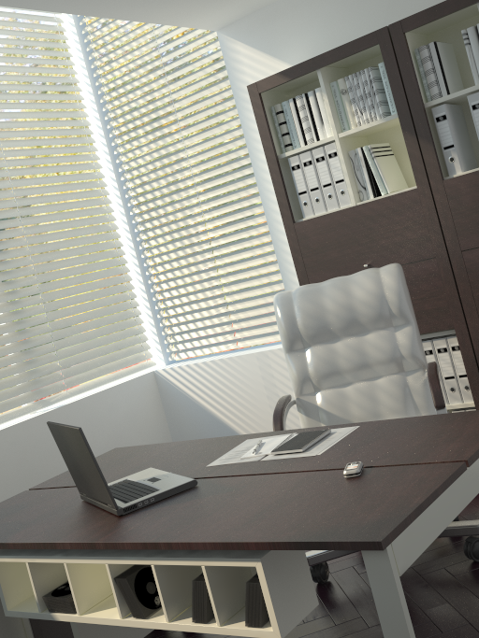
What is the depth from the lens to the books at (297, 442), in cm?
274.8
